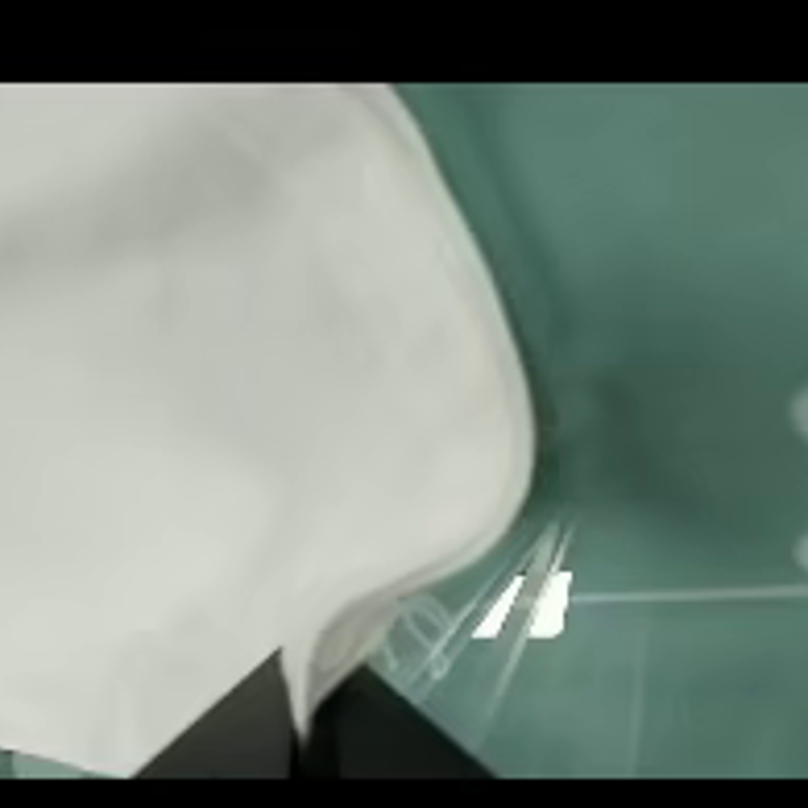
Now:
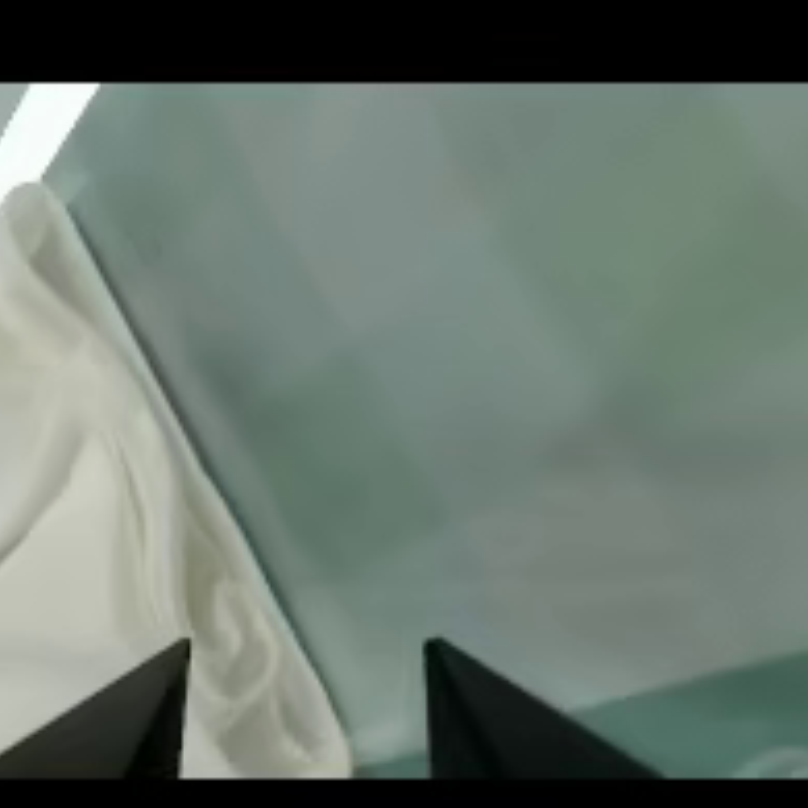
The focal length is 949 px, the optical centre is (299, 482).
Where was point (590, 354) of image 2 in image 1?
out of view
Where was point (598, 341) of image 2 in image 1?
out of view
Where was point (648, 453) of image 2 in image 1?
out of view
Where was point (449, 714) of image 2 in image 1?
on the gripper
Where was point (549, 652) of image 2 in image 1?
out of view
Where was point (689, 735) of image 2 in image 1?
out of view
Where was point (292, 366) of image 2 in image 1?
out of view
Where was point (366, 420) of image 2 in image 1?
out of view
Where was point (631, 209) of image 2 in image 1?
out of view
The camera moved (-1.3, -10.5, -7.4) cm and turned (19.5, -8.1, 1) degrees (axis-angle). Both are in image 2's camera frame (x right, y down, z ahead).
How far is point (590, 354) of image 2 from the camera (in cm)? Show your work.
Same point in image 1: out of view, so can't triangulate
Estimated depth ≈ 16.3 cm
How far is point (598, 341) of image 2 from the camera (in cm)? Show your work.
Same point in image 1: out of view, so can't triangulate
Estimated depth ≈ 16.1 cm
